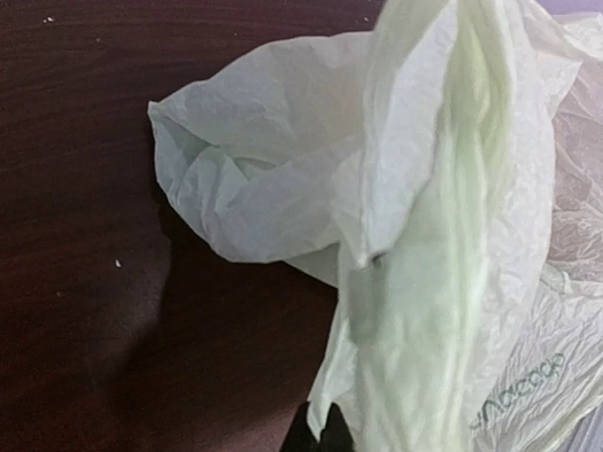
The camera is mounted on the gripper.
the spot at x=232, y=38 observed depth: 341 mm
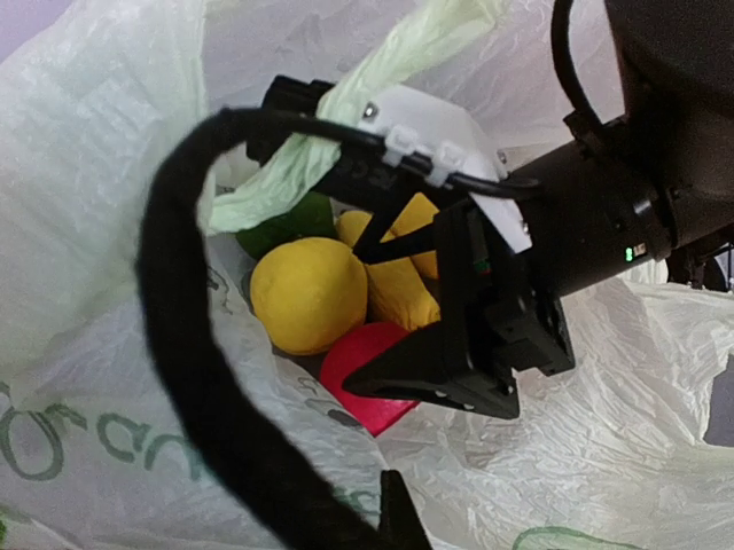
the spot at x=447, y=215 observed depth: 145 mm
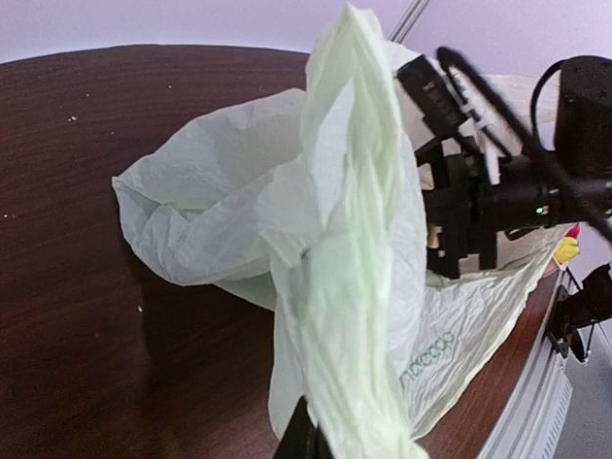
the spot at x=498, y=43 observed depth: 600 mm
